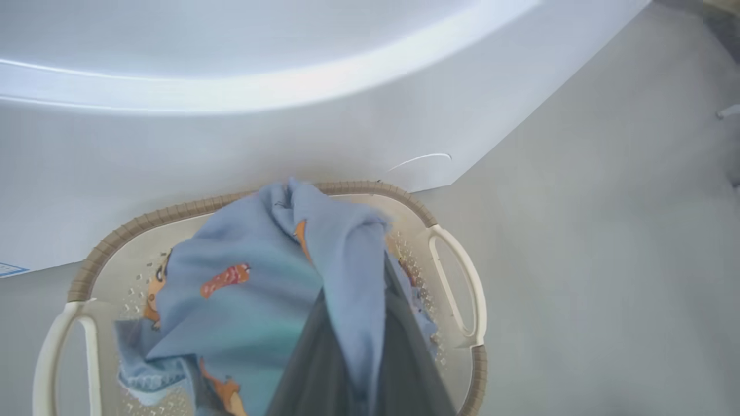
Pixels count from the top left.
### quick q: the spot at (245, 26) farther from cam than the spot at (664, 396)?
no

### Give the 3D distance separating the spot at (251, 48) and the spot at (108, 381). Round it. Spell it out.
twenty-four centimetres

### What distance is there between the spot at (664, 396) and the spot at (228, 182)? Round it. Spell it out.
seventy-two centimetres

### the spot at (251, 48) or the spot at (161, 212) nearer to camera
the spot at (251, 48)

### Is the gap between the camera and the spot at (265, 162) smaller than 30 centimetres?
yes

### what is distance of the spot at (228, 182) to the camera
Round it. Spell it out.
twenty-two centimetres

